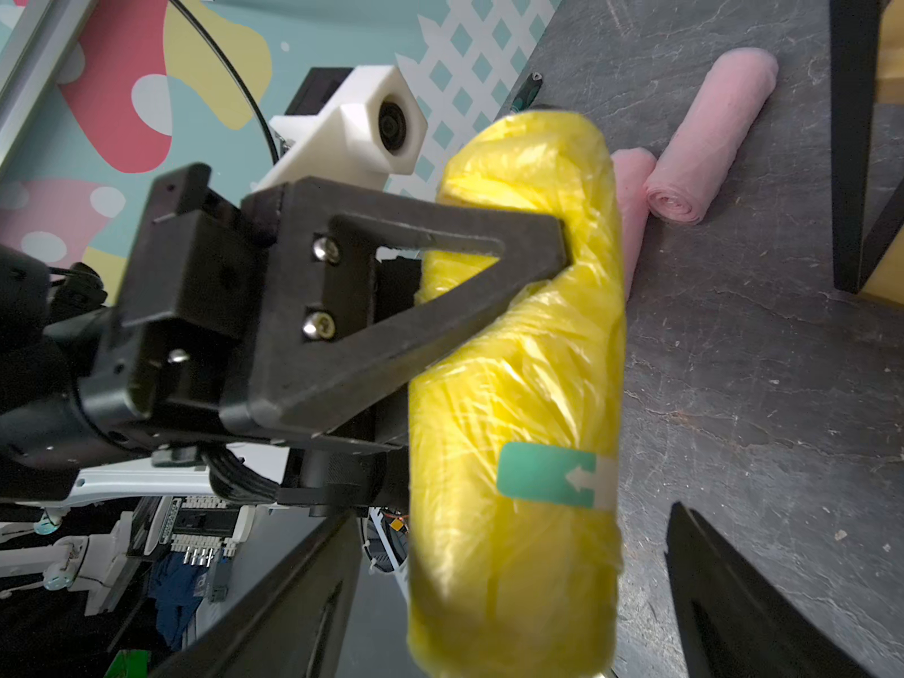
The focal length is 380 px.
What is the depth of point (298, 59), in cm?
47.3
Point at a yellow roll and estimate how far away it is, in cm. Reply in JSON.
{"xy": [513, 563], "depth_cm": 7.4}
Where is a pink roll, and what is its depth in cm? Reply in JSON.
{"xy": [682, 185], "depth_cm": 31.2}
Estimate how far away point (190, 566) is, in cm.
65.1
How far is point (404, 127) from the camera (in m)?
0.16
